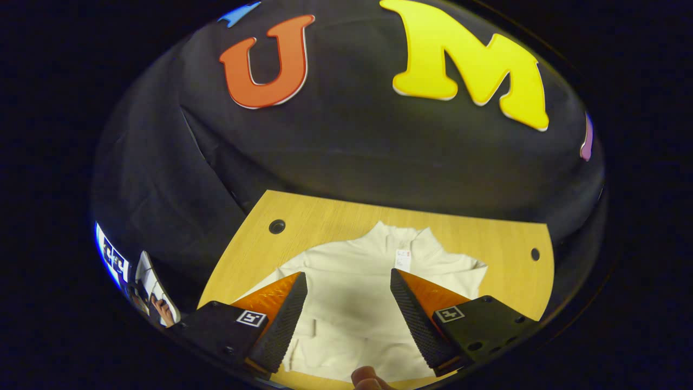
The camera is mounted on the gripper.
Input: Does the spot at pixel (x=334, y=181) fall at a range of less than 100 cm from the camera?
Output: yes
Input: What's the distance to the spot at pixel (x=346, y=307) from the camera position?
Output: 29 cm
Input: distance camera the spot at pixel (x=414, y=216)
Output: 47 cm
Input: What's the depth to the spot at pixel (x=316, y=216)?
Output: 50 cm
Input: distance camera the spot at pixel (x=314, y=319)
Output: 27 cm
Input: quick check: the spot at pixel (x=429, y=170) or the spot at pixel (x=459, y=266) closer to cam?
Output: the spot at pixel (x=459, y=266)
